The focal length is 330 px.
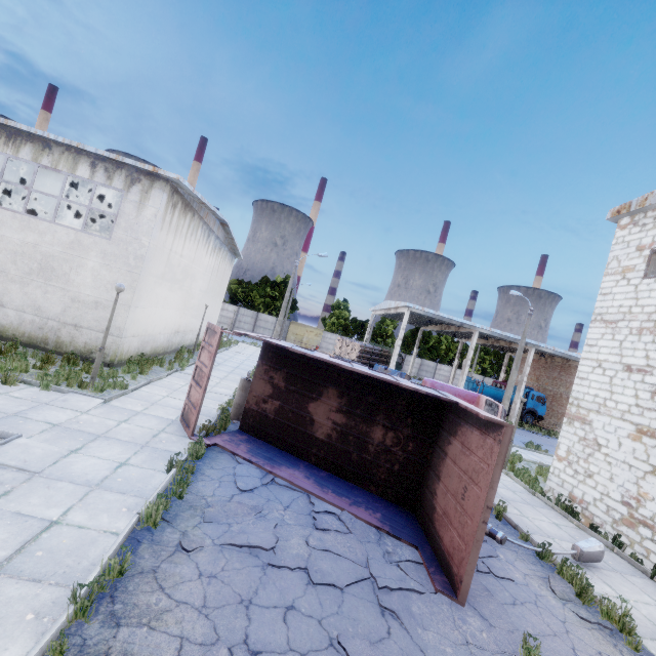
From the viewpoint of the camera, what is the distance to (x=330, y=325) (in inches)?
2510

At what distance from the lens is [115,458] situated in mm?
6906

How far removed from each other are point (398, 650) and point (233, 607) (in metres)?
2.25

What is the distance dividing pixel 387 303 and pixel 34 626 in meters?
34.1

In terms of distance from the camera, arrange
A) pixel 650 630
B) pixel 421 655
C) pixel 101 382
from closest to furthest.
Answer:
pixel 421 655
pixel 650 630
pixel 101 382

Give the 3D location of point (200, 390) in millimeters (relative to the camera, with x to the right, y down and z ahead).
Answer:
(-3426, 1665, 8805)

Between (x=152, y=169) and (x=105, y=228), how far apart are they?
19.7 metres

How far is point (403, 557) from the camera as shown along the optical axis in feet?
20.6

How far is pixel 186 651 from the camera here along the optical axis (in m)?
3.59

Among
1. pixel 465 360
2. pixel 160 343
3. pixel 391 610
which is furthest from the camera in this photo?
pixel 465 360

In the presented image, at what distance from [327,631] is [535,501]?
34.9 feet

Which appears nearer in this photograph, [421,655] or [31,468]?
[421,655]

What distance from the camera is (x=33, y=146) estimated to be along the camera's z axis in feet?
41.5

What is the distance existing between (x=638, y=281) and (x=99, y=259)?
1979 centimetres

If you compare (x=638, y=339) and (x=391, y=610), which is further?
(x=638, y=339)

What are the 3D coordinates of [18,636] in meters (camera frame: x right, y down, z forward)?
(-3.11, 3.10, 3.30)

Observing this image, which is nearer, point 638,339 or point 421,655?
point 421,655

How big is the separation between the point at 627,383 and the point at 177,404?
14.9 meters

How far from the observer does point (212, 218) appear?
66.2ft

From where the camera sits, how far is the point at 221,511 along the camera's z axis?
6074 millimetres

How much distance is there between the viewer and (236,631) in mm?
3967

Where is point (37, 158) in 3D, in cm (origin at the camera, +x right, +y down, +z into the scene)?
(-1124, -656, 1269)

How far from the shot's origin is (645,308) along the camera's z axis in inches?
424
